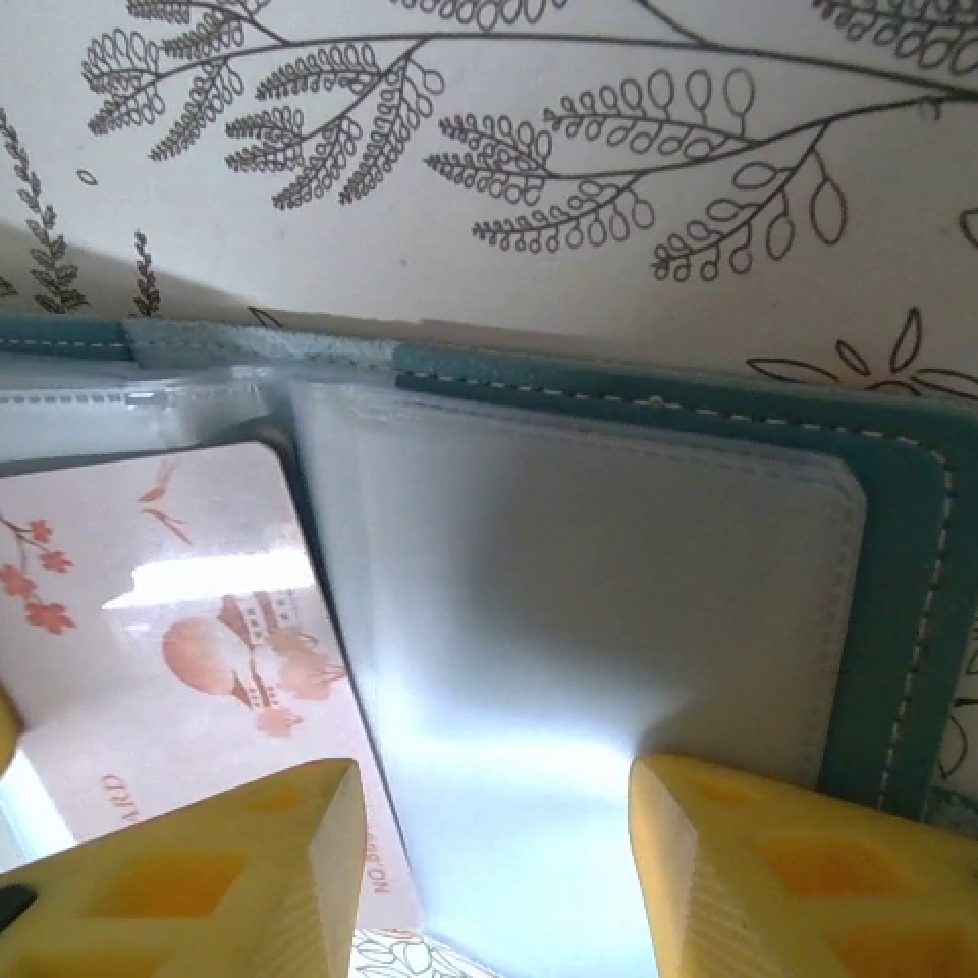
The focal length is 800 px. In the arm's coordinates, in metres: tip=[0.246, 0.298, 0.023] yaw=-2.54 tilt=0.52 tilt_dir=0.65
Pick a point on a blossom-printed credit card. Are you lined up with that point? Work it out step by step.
Blossom-printed credit card: pixel (137, 595)
Where the gripper would land: (535, 748)
Error right in the image: about -0.051 m
Error up in the image: about 0.016 m
Image right, in the arm's axes = (cos(yaw), sin(yaw)) = (cos(-2.54), sin(-2.54)) = (-0.824, -0.566)
Image up, in the arm's axes = (-sin(yaw), cos(yaw)) = (0.566, -0.824)
Move = error right * image right + error up * image up = -0.051 * (-0.824, -0.566) + 0.016 * (0.566, -0.824) = (0.051, 0.016) m
Goal = tip + move = (0.246, 0.298) + (0.051, 0.016) = (0.297, 0.314) m
Length of the move = sqrt(0.051^2 + 0.016^2) = 0.053 m
Lined up (within 0.02 m)? 0.053 >= 0.02, so no
